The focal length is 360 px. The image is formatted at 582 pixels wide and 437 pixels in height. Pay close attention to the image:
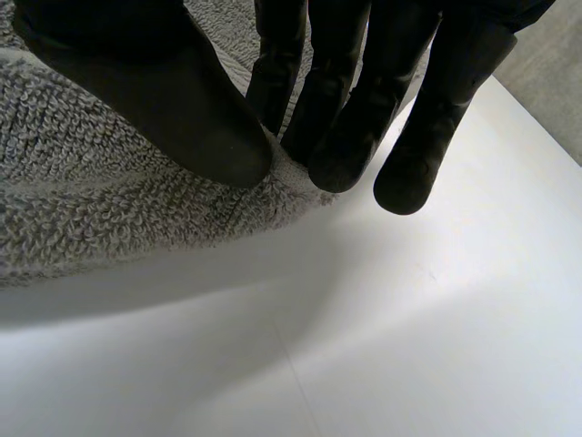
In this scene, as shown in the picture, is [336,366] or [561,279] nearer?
[336,366]

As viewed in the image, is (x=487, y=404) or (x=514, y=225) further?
(x=514, y=225)

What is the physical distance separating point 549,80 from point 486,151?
23.6cm

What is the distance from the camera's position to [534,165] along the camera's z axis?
42.4 cm

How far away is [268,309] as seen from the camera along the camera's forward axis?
206 mm

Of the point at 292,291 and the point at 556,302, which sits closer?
the point at 292,291

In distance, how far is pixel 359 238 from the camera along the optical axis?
0.829 ft

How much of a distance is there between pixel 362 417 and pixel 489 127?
378 mm

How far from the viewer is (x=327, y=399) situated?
19.5 centimetres

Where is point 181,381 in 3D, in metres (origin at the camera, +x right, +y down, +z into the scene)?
(-0.052, 0.081, 0.174)

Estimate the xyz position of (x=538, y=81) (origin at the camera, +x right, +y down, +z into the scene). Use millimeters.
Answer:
(368, -197, 520)

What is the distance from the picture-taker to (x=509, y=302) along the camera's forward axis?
28.4 centimetres

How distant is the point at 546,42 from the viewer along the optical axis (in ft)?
1.663

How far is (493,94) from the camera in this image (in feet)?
1.676

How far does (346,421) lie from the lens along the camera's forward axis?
0.193 m

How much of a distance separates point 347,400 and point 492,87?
51.4cm

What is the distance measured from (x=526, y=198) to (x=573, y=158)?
205 millimetres

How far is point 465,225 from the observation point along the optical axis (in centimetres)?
30.5

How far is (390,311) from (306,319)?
0.206 ft

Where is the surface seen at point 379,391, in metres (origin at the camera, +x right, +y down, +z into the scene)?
(0.054, 0.103, 0.209)

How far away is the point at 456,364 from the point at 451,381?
0.043 ft
